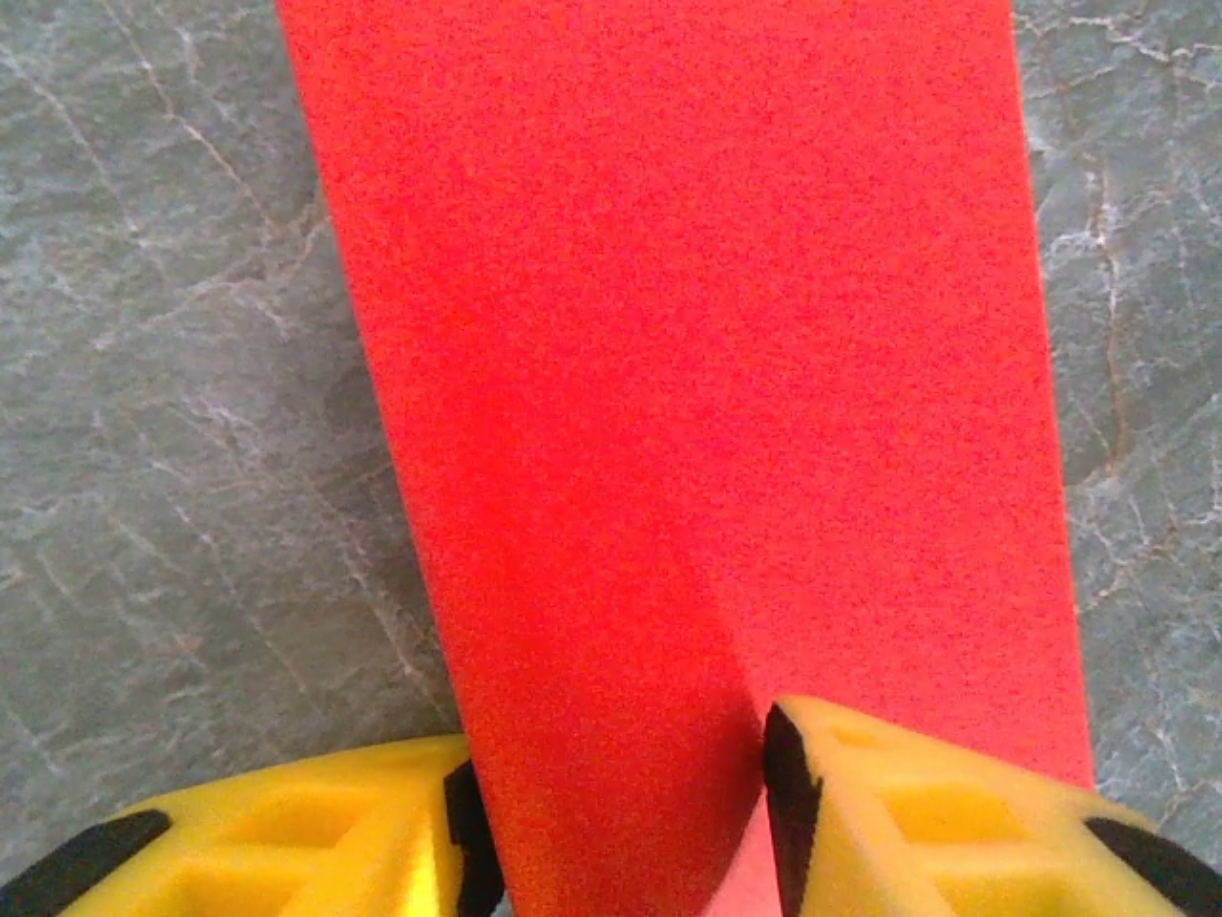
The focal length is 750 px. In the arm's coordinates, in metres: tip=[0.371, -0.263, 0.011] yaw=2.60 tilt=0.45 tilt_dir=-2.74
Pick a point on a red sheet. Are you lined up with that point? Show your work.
Red sheet: at (690, 258)
Going straight down, the gripper lands at: (611, 738)
Error right in the picture ≈ 0.009 m
Error up in the picture ≈ 0.058 m
Picture right, in the arm's axes = (cos(yaw), sin(yaw)) = (cos(2.60), sin(2.60)) = (-0.857, 0.516)
Picture up, in the arm's axes = (-sin(yaw), cos(yaw)) = (-0.516, -0.857)
Move = error right × picture right + error up × picture up = 0.009 × (-0.857, 0.516) + 0.058 × (-0.516, -0.857) = (-0.038, -0.045) m
New position = tip + move = (0.371, -0.263) + (-0.038, -0.045) = (0.333, -0.308) m
Length of the move = √((-0.038)² + (-0.045)²) = 0.059 m
Lined up (within 0.02 m)? 0.059 ≥ 0.02, so no
